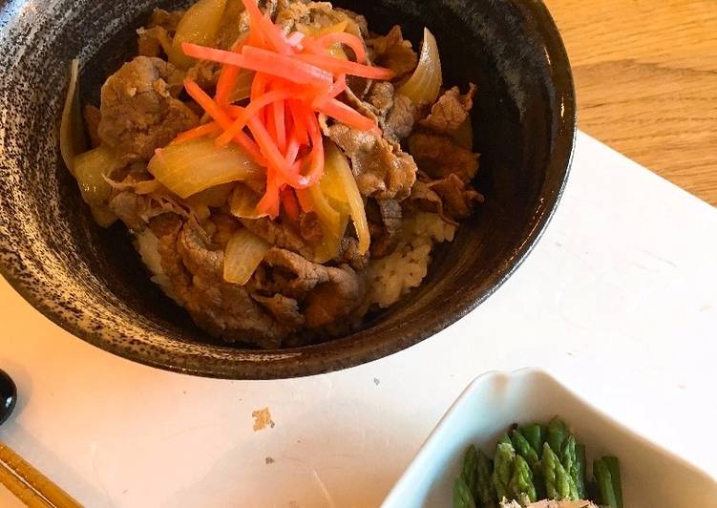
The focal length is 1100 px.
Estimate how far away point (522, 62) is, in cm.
36.4
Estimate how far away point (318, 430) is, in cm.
37.5
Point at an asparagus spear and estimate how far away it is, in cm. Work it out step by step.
Location: (530, 458)
Edges: (517, 430), (544, 497)
Size in pixels = √((544 - 517)² + (497 - 430)²) = 72 px
Actual size ≈ 2.3 cm
Depth = focal length · actual size / size in pixels = 1100 · 2.3 / 72 = 35.1 cm
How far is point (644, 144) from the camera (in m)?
0.438
